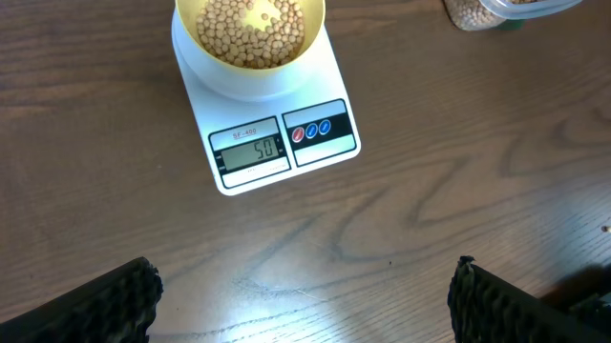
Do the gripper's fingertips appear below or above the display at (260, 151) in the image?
below
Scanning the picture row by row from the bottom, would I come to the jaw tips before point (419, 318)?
no
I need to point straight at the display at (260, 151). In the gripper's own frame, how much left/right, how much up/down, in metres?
0.046 m to the left; 0.043 m down
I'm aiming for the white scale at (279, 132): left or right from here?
left
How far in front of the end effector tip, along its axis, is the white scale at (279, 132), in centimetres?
roughly 22.2 cm
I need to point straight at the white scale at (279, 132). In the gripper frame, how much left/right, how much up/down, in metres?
0.028 m to the left; 0.028 m down
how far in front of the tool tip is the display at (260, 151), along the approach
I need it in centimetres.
roughly 21.0 cm
